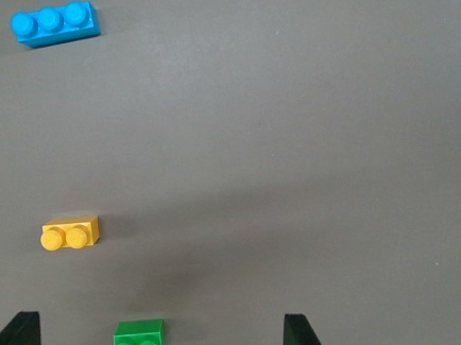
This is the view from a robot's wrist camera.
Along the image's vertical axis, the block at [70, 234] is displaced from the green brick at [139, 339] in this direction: up.
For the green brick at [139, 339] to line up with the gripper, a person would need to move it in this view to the right.
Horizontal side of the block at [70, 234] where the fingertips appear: right
